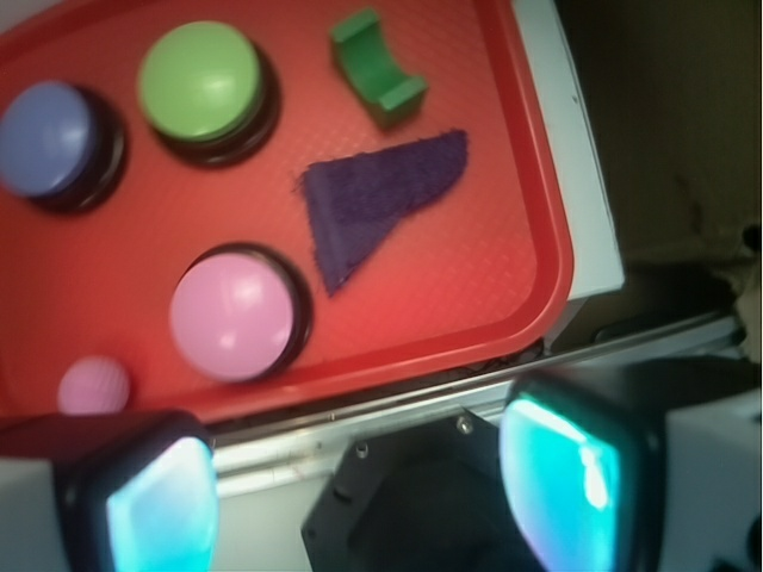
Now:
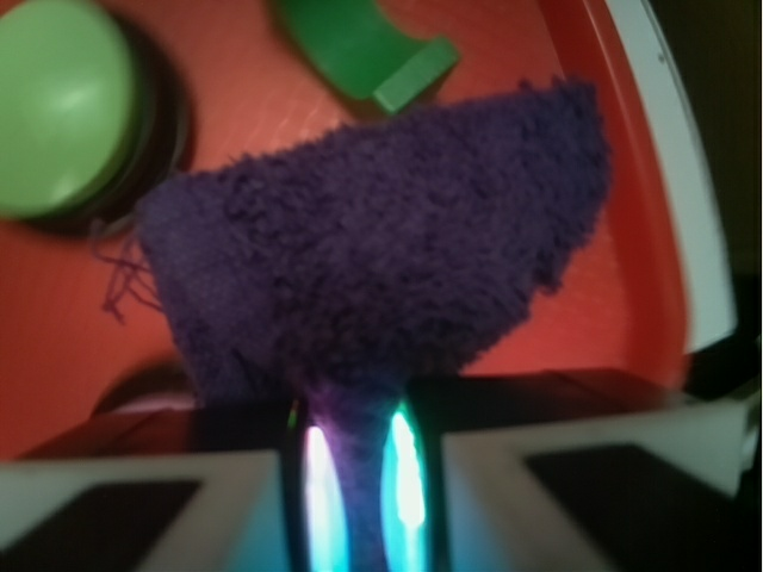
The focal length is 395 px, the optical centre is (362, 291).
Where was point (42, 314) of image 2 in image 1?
[166, 208]
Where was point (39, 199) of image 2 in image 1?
[192, 133]
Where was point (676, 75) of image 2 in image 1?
[585, 109]
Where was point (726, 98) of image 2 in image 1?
[624, 126]
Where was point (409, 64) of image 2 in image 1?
[400, 86]
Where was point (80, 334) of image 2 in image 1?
[188, 223]
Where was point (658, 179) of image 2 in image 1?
[553, 169]
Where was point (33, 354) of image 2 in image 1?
[155, 233]
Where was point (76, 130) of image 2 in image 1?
[220, 99]
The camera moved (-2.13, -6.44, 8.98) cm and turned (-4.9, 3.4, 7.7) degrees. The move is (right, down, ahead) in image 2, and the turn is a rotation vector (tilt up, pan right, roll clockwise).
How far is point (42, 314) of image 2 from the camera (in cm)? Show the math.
Match in image 1: (166, 208)
Lens distortion: too large to triangulate
Depth by eye ~ 14.6 cm
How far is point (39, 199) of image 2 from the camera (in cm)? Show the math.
Match in image 1: (192, 133)
Lens distortion: too large to triangulate
Depth by eye ~ 11.4 cm
